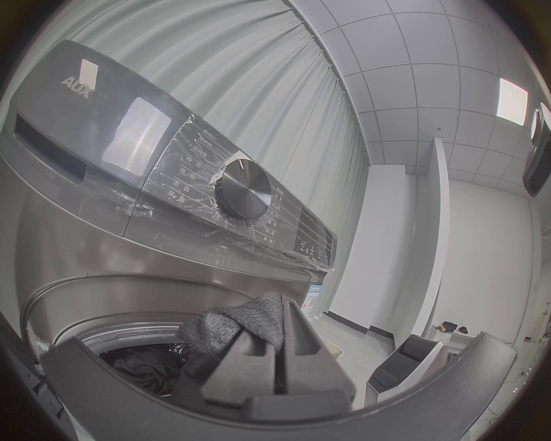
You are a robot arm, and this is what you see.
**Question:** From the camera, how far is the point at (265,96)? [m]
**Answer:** Depth: 0.77 m.

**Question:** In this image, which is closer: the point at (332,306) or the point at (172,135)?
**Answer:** The point at (172,135) is closer.

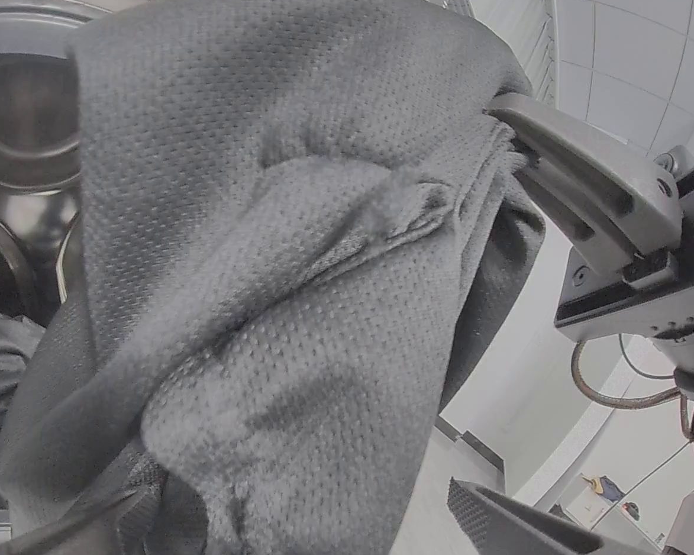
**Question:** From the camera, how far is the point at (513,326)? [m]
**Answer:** Depth: 2.28 m.

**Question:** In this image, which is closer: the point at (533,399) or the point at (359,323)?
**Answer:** The point at (359,323) is closer.

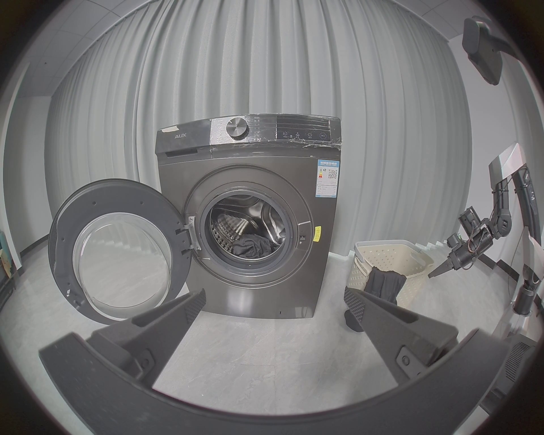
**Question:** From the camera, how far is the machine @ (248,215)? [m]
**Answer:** Depth: 0.76 m.

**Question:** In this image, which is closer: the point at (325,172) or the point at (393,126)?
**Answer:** The point at (325,172) is closer.

